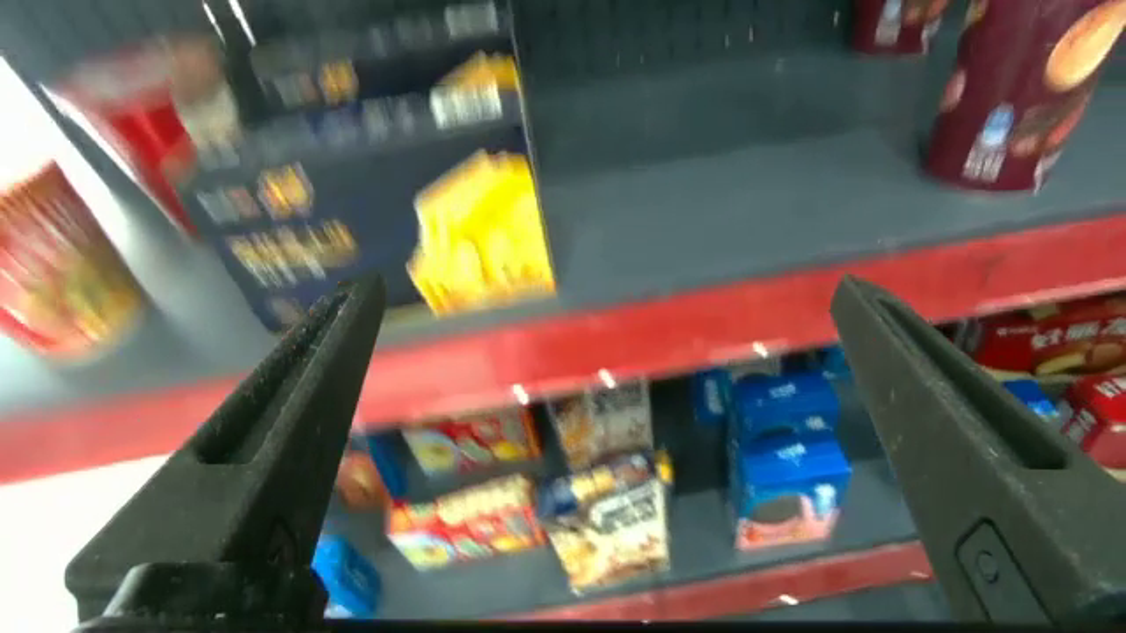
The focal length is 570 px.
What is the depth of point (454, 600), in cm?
60.5
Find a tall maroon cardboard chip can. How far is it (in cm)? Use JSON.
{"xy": [1033, 44], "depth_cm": 26.8}
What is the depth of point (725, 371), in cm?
66.2
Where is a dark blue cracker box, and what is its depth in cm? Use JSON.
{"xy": [380, 60], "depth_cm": 34.7}
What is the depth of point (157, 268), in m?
0.395
